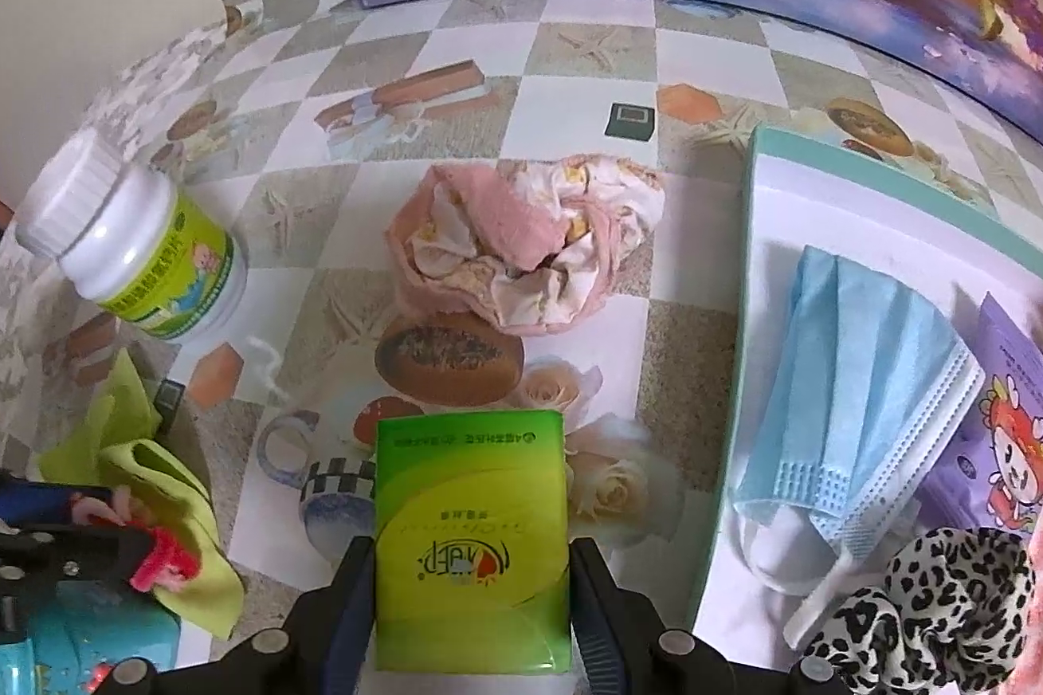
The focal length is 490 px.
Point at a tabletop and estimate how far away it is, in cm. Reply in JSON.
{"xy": [586, 57], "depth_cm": 19.2}
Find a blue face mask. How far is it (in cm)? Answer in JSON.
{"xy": [857, 368], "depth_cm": 10.3}
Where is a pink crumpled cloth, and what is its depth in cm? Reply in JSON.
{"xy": [523, 241], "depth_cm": 13.4}
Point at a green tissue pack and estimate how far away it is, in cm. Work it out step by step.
Position in the image: (471, 536)
Endpoints: (375, 545), (568, 542)
Apparent size = √((568 - 375)² + (545 - 542)²) = 193 px
Real size ≈ 4.4 cm
Depth = focal length · real size / apparent size = 490 · 4.4 / 193 = 11.2 cm
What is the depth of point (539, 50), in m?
0.200
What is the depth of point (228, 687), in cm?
6.2
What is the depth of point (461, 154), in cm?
18.9
